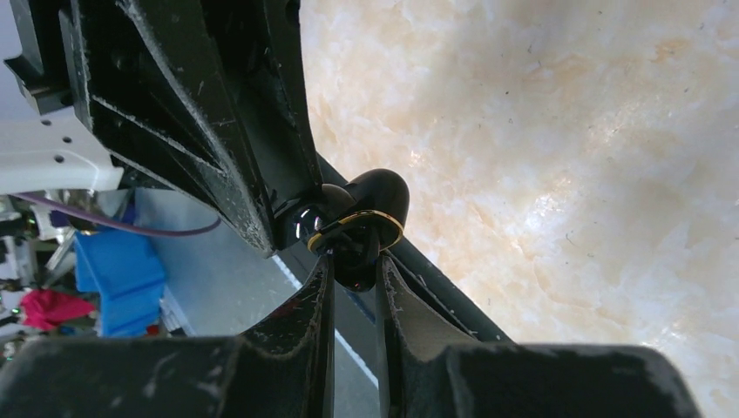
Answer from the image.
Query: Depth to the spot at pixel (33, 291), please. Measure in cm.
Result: 228.7 centimetres from the camera.
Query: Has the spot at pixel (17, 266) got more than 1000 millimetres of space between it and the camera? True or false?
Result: True.
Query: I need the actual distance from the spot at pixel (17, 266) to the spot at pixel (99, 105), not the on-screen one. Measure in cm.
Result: About 329.5 centimetres, straight-line.
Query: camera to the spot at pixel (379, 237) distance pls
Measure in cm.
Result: 14.3 centimetres from the camera.
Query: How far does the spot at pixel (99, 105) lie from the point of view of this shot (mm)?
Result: Roughly 124 millimetres.
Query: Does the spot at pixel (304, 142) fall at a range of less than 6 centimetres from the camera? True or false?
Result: False.
